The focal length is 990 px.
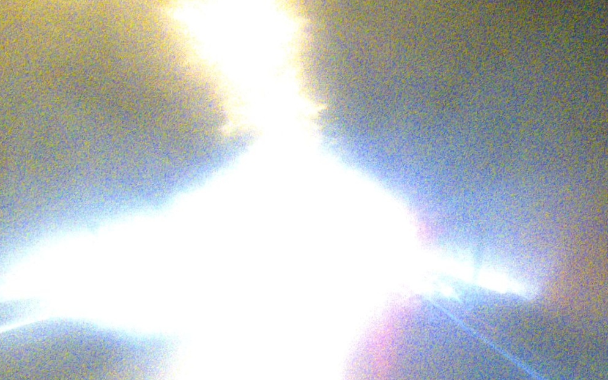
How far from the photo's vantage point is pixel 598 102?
14232 mm

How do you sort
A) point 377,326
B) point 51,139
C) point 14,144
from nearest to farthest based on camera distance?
1. point 14,144
2. point 51,139
3. point 377,326

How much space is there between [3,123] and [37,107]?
1.63 meters

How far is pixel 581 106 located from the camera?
14728mm

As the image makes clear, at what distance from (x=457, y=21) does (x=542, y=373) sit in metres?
8.25

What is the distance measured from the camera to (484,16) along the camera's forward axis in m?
17.2

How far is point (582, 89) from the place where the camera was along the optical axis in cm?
1479

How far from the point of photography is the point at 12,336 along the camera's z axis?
14664 mm

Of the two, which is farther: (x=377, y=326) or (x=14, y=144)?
(x=377, y=326)

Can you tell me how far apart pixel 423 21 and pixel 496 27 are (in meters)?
1.34

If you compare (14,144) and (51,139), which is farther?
(51,139)

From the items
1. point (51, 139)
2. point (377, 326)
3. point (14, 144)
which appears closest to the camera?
point (14, 144)

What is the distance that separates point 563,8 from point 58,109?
39.3 ft

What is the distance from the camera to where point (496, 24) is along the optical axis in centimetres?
1740

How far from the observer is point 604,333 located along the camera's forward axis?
1319cm

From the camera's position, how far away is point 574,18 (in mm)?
14285

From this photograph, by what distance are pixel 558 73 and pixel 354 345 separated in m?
13.0

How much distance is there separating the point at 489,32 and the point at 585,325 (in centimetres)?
601

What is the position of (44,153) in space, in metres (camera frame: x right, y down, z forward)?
(-5.71, -0.76, 22.19)

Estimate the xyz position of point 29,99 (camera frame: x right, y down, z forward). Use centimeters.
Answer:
(-549, -171, 2025)

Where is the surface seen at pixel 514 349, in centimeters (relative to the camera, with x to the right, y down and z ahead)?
(278, 201, 1287)

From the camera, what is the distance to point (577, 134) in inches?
624
